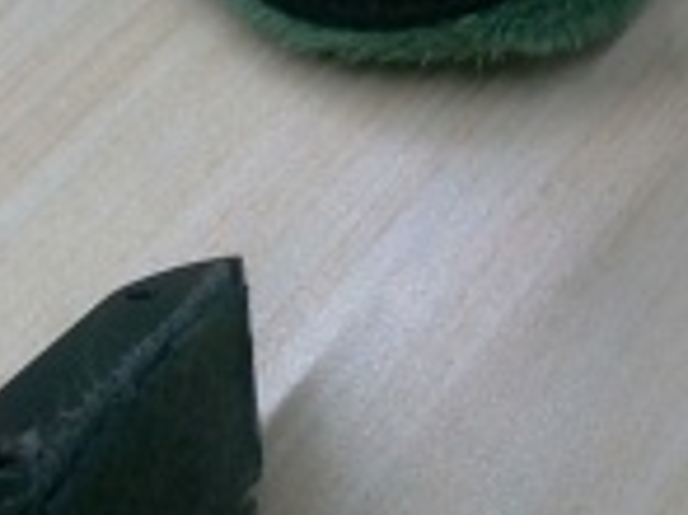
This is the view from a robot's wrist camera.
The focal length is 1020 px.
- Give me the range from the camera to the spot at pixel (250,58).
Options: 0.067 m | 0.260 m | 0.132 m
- 0.132 m
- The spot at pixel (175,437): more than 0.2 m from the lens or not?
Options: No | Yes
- No
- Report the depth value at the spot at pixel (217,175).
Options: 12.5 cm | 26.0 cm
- 12.5 cm
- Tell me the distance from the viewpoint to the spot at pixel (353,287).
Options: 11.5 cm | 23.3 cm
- 11.5 cm
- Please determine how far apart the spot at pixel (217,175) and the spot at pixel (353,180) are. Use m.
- 0.016 m
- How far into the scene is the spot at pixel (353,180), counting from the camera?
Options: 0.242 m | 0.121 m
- 0.121 m
